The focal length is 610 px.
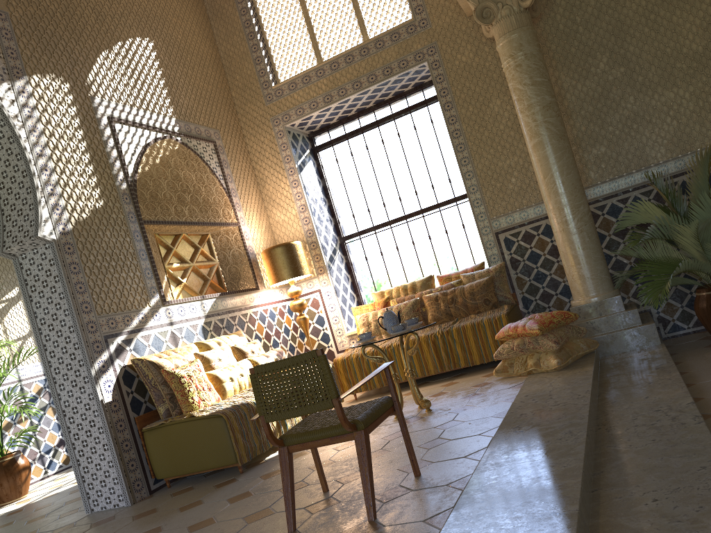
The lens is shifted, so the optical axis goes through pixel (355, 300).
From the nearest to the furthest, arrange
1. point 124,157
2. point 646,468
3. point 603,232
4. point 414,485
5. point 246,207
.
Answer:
point 646,468 → point 414,485 → point 124,157 → point 603,232 → point 246,207

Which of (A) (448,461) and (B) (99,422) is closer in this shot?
(A) (448,461)

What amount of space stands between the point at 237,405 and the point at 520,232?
539cm

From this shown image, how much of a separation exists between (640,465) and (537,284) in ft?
19.2

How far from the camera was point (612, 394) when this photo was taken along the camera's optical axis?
625cm

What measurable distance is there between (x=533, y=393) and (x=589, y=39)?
18.9 ft

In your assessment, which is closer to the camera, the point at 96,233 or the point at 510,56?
the point at 96,233

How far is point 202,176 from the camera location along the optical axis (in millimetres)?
9932

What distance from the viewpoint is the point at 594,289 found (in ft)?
28.3

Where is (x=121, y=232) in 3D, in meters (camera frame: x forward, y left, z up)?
(7.93, 3.02, 0.89)

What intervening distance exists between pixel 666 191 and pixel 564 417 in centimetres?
437

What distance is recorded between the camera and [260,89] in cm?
1132

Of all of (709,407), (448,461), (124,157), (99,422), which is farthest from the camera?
(124,157)

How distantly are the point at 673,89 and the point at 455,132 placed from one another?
3.19 meters

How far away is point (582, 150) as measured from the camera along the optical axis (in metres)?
9.37

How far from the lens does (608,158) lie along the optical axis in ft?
30.3

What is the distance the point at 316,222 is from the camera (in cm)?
1135

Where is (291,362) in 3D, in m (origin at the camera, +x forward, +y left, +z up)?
(4.27, 0.45, -0.43)

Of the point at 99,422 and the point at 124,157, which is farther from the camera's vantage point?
the point at 124,157

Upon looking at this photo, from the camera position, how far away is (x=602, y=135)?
30.3ft

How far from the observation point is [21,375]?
11744 mm

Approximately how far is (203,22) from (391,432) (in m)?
8.66

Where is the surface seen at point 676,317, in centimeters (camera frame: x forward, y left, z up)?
(910, -475, -25)
